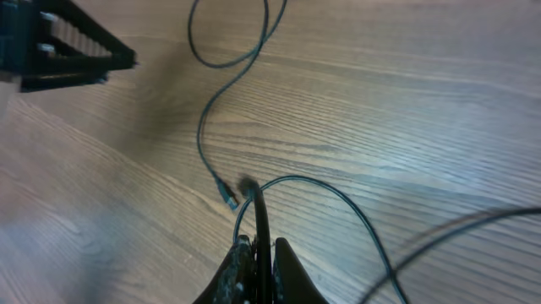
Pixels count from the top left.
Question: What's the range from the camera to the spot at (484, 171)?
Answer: 250 millimetres.

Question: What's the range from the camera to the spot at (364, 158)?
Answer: 299 millimetres.

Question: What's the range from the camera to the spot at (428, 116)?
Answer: 278 millimetres.

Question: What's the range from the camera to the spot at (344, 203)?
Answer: 300 millimetres.

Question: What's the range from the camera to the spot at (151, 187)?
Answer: 431 millimetres.

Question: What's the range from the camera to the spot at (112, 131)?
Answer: 498 millimetres.

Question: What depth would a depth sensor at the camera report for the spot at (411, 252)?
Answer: 265 millimetres.

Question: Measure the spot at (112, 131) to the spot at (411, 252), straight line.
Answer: 503 millimetres.

